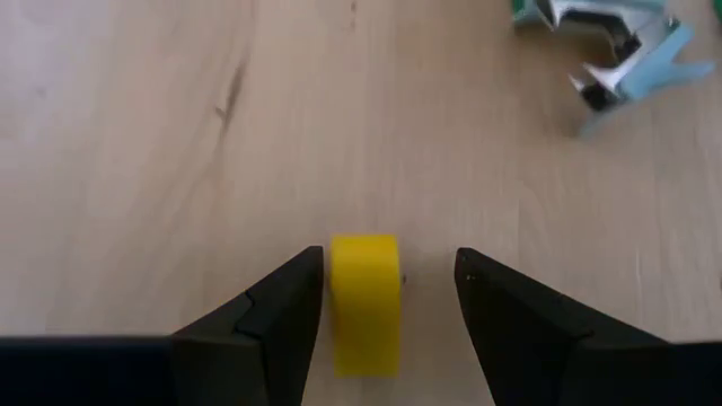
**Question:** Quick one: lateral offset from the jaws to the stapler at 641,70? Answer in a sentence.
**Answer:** The TCP must translate sideways to align with the stapler at 641,70, by 0.073 meters to the right.

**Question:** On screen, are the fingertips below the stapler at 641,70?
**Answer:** Yes.

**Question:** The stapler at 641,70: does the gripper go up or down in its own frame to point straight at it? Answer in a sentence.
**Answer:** In the gripper's own frame, the vertical direction toward the stapler at 641,70 is up.

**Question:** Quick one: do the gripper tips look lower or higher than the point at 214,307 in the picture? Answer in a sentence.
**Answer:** The gripper tips are higher in the picture.

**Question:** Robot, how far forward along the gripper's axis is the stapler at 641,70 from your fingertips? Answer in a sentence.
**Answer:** The along-axis distance from the fingertips to the stapler at 641,70 works out to 0.019 meters.

